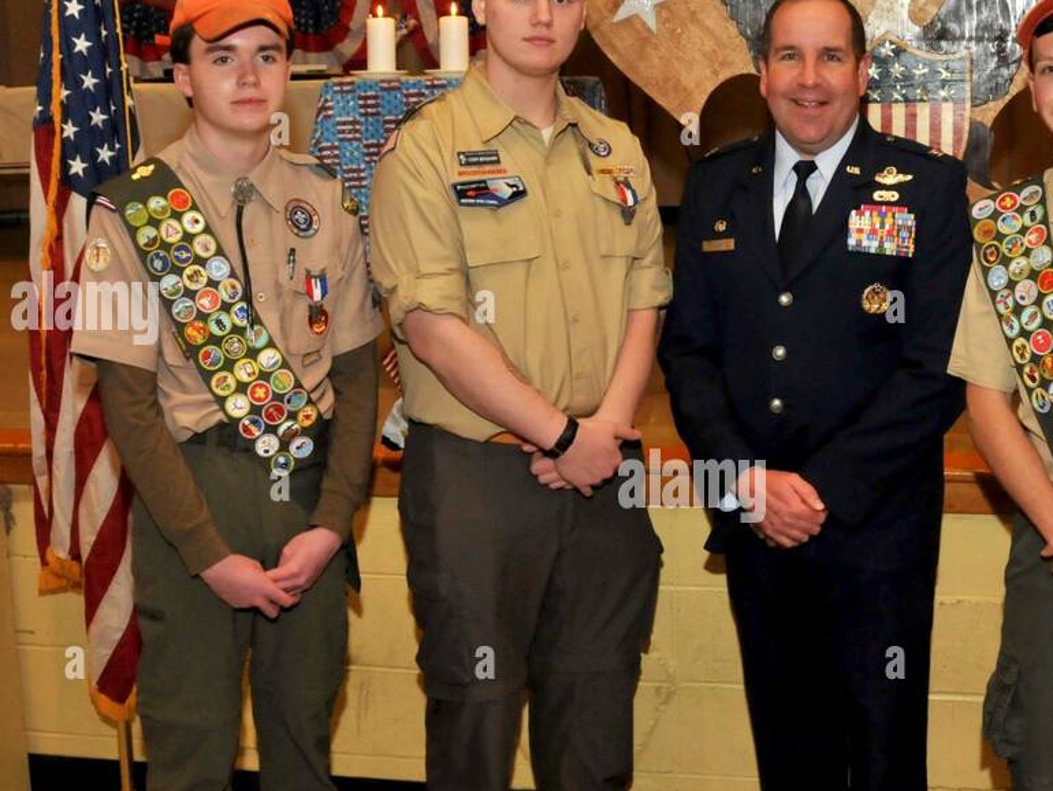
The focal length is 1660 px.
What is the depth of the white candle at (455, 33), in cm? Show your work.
Edges: (453, 1), (453, 74)
Actual size ≈ 17.6 cm
Size in the image = 74 − 1 = 73 px
Depth = focal length × actual size ÷ size in the image = 1660 × 17.6 ÷ 73 = 400.2 cm
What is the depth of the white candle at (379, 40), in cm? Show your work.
Edges: (381, 6), (381, 75)
Actual size ≈ 17.1 cm
Size in the image = 75 − 6 = 69 px
Depth = focal length × actual size ÷ size in the image = 1660 × 17.1 ÷ 69 = 411.4 cm
